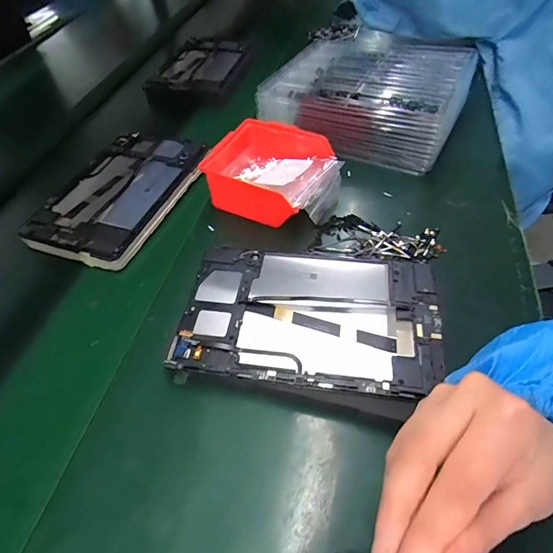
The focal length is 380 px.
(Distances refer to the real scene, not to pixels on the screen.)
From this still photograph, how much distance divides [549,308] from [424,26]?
523 millimetres

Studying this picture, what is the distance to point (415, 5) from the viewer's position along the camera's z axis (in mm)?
633

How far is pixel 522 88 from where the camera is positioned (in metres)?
0.69

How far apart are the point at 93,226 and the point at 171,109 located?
37.6cm

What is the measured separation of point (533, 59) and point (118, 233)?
728mm

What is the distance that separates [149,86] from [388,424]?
0.70 meters

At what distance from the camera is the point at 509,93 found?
692 mm

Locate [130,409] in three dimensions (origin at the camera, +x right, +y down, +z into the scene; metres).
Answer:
(-0.135, 0.123, 0.354)

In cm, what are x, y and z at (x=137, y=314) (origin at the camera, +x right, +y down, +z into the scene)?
(-14.9, 4.1, 41.1)

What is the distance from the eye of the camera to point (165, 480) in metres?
0.32

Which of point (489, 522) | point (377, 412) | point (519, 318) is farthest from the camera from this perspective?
point (519, 318)

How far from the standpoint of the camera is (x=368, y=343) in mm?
348

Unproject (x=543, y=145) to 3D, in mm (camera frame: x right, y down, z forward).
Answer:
(550, -269, 790)

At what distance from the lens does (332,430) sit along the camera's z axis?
0.32 m

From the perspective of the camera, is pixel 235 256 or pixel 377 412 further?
pixel 235 256

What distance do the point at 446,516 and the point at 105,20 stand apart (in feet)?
6.29

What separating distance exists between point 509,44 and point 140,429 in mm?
802

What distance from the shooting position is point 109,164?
1.834ft

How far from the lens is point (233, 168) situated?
530 mm

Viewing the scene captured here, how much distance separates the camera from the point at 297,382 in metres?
0.33

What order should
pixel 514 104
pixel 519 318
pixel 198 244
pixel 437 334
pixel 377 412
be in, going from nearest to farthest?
pixel 377 412
pixel 437 334
pixel 519 318
pixel 198 244
pixel 514 104

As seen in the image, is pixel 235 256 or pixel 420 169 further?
pixel 420 169

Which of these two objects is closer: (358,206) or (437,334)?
(437,334)
